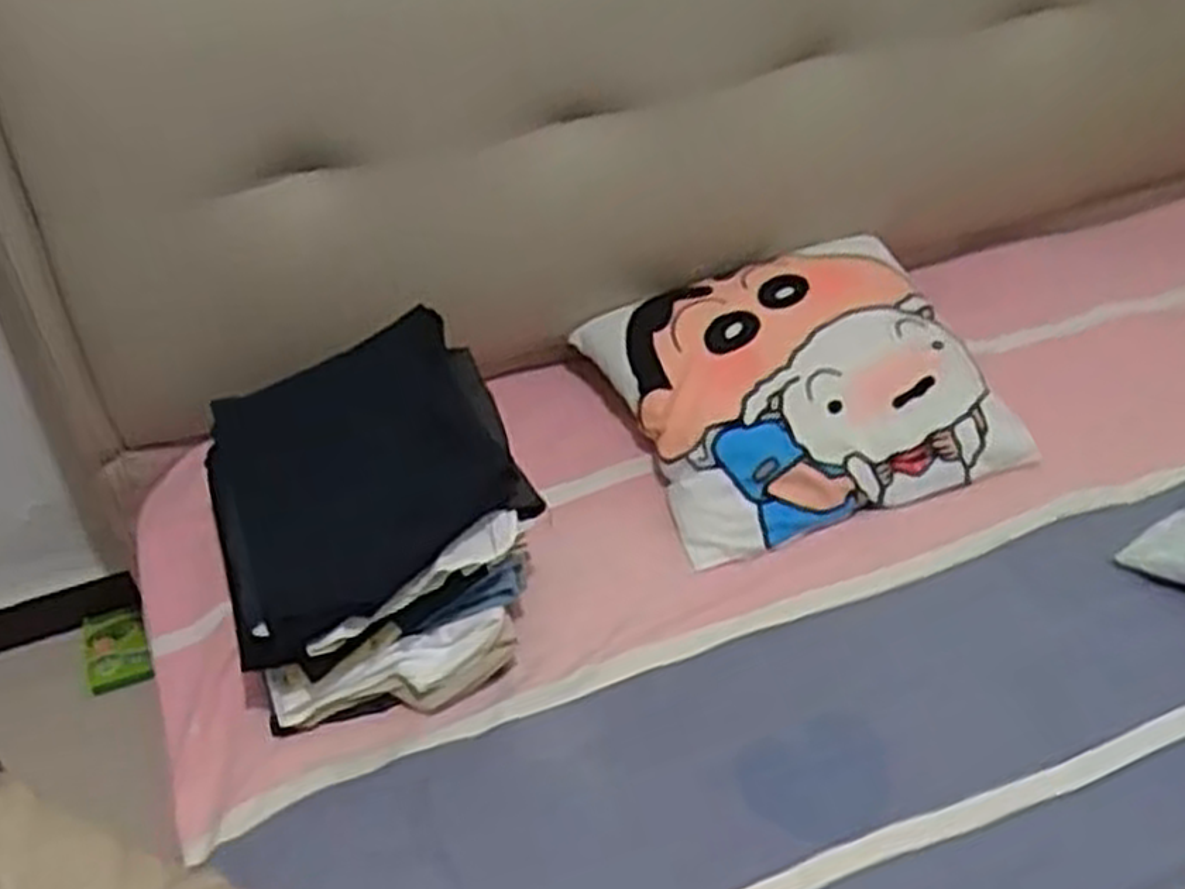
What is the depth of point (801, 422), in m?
1.188
